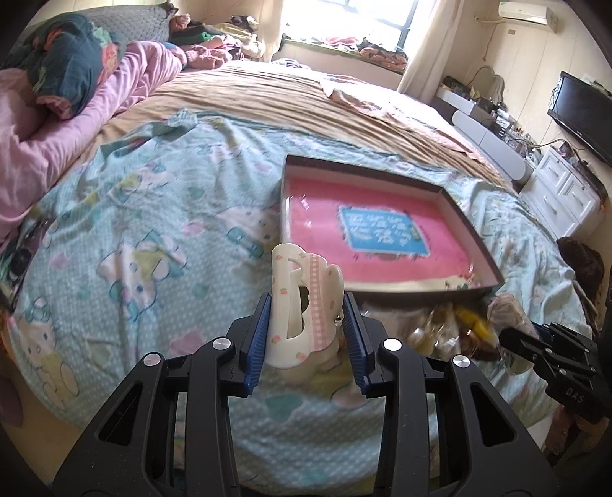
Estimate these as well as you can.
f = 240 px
The range from the camera to the cartoon-print pale blue bedspread at 134,229 is 223 millimetres.
The camera depth at the point at 397,82 is 2168 millimetres.
The camera sees the point at 253,117 at a depth of 514 millimetres.
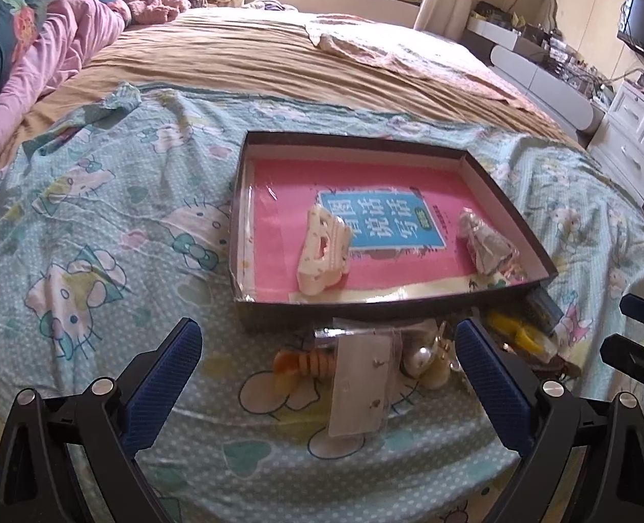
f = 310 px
The range from the camera to the shallow dark tray at 505,213 is 327 millimetres.
The camera depth at the point at 540,29 is 1426 millimetres.
The camera sees the orange striped clip at 299,363 at a depth of 194 millimetres.
